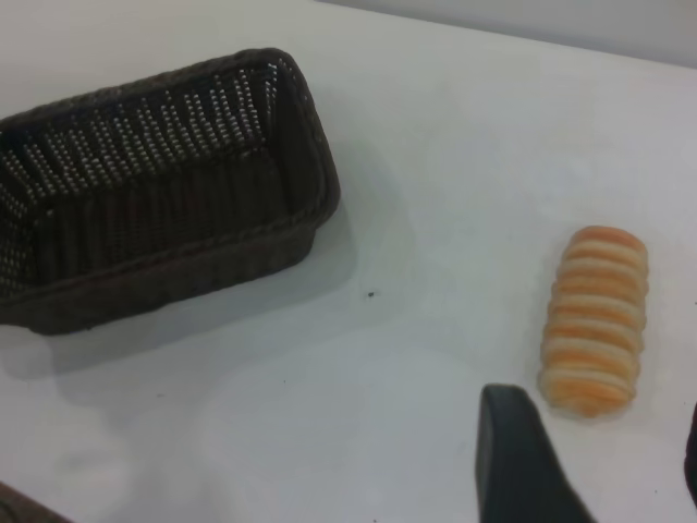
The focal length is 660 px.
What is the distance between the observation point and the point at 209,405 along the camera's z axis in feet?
1.63

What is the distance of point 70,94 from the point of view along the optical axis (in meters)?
0.71

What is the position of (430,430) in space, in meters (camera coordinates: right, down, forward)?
(0.061, 0.115, 0.464)

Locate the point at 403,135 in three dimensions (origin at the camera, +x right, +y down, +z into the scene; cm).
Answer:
(5.6, -12.3, 61.7)

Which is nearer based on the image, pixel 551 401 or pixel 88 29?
pixel 551 401

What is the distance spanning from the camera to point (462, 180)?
579mm

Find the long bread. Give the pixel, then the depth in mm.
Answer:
(596, 323), 443 mm

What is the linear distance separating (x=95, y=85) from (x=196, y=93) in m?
0.23

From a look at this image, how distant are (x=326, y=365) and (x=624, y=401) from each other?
0.21m

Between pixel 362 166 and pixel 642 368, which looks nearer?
pixel 642 368

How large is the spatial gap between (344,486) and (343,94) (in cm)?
38.1

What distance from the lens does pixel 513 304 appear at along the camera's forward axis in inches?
20.01

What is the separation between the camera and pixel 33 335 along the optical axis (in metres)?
0.56

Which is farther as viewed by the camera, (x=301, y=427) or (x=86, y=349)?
(x=86, y=349)

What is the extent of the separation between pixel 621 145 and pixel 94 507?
0.51 meters

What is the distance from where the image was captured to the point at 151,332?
21.22 inches

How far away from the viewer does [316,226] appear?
1.538 ft

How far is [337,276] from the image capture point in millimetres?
543
